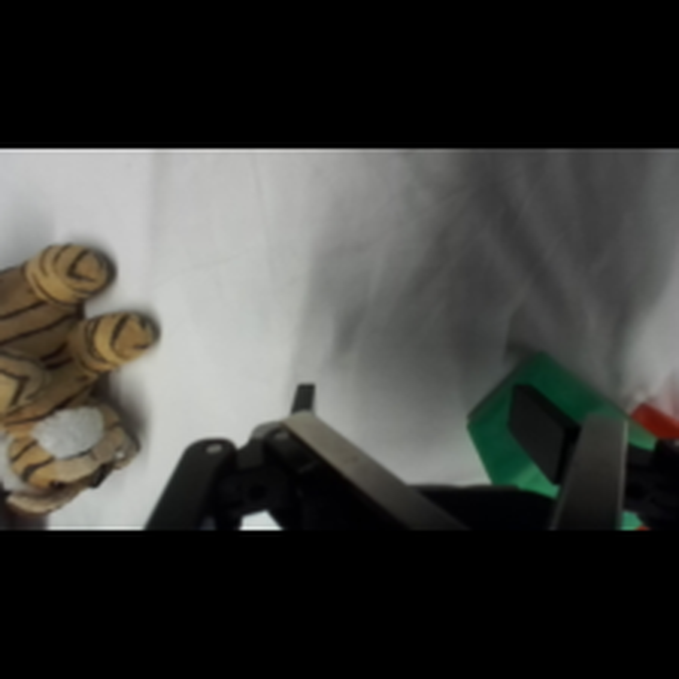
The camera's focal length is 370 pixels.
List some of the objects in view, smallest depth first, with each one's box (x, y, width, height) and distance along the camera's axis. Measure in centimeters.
1. green plastic block: [470, 355, 185, 142]; 16.4 cm
2. tiger plush toy: [0, 246, 158, 269]; 19.2 cm

